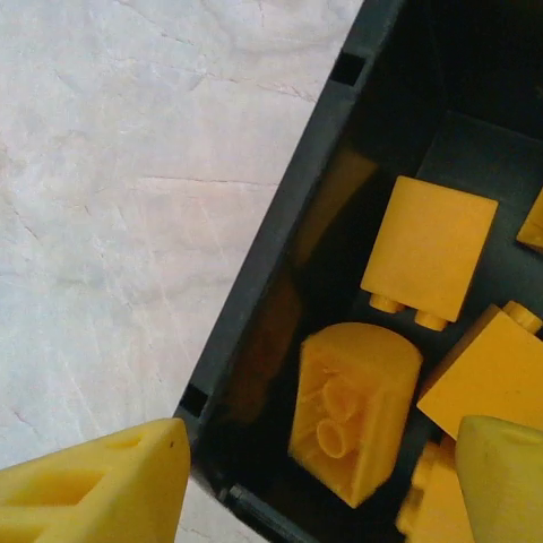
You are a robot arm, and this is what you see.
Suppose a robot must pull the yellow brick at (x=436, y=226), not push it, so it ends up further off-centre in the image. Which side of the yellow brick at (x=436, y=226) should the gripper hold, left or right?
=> Right
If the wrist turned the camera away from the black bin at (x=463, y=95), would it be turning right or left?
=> Left
